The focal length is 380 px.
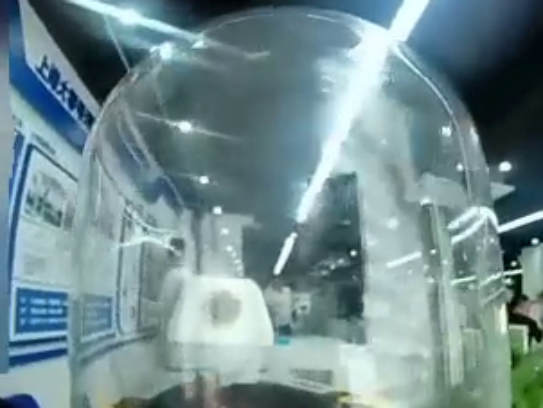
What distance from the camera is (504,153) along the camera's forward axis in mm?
2998

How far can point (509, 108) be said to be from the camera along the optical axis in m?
2.479

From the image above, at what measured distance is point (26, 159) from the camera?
1.742 meters

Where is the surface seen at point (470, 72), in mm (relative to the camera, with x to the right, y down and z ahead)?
(1352, -964, 2282)

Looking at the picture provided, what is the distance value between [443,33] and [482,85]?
58.9cm

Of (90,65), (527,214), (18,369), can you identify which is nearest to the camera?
(18,369)

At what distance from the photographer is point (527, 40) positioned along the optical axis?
1839 mm

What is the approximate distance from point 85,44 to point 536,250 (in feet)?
17.228

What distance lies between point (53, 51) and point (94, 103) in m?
0.685

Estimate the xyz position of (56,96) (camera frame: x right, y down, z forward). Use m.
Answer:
(-1.319, -0.709, 2.017)

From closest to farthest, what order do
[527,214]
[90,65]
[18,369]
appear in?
1. [18,369]
2. [90,65]
3. [527,214]

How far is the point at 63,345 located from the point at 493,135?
3645 mm

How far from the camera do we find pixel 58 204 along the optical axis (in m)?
2.120

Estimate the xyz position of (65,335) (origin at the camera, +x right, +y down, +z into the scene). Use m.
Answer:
(-1.359, 0.804, 2.105)

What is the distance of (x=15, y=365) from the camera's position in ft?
4.927

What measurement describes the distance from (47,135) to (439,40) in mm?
2456

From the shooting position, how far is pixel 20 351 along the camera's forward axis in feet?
5.162

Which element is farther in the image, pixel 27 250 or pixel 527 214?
pixel 527 214

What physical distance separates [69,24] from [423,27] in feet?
7.221

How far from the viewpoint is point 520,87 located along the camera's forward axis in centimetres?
223.4

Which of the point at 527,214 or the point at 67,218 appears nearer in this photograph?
the point at 67,218

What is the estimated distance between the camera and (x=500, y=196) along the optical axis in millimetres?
3662

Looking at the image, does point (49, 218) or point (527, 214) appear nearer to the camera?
point (49, 218)
